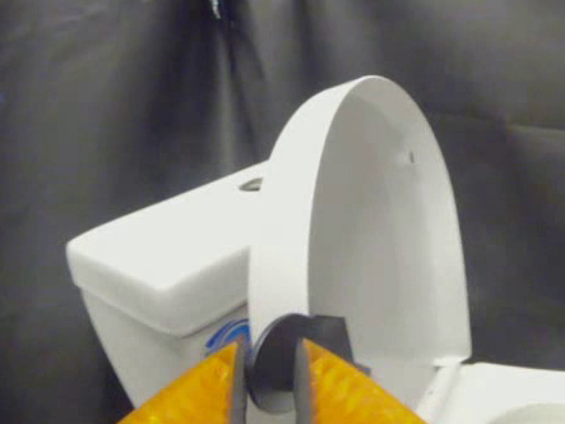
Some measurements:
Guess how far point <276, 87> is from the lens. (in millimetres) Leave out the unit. 711
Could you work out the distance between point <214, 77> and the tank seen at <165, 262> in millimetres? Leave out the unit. 542
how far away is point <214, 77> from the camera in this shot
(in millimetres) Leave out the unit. 673
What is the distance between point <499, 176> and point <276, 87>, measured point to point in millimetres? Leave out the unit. 430
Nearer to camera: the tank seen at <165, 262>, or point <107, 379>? tank seen at <165, 262>
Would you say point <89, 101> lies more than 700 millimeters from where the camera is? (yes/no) No.
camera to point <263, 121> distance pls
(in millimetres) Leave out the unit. 734
